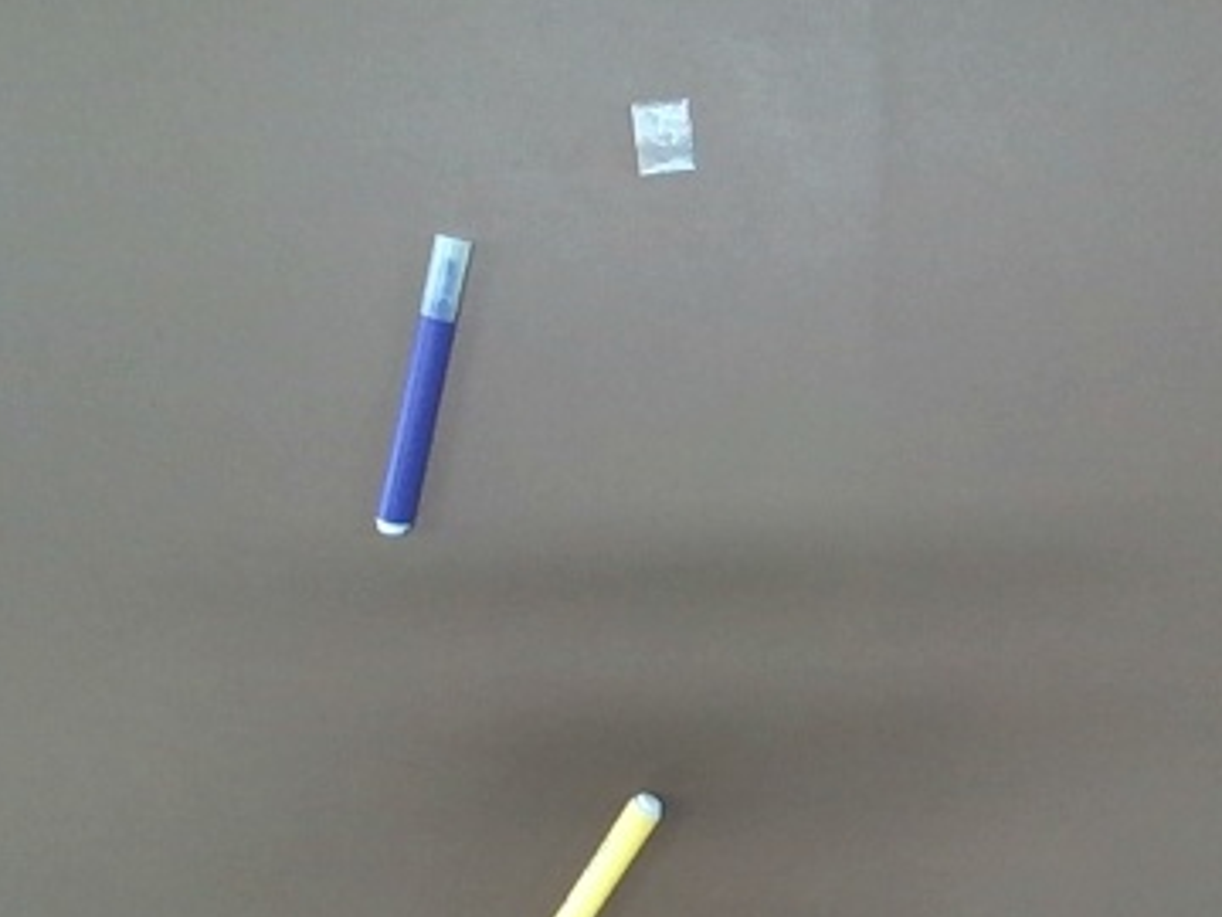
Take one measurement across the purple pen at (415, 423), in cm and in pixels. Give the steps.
Real size ≈ 13.2 cm
Edge pixels: (393, 536), (453, 240)
Size in pixels = sqrt((453 - 393)^2 + (536 - 240)^2) = 302 px
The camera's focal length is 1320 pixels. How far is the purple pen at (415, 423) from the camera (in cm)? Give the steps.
Distance from the camera = focal length * real size / size in pixels = 1320 * 13.2 / 302 = 57.7 cm
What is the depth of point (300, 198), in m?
0.562
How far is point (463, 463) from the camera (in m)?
0.583
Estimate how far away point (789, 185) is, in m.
0.564
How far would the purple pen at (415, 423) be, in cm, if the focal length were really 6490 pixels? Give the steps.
Distance from the camera = focal length * real size / size in pixels = 6490 * 13.2 / 302 = 283.7 cm
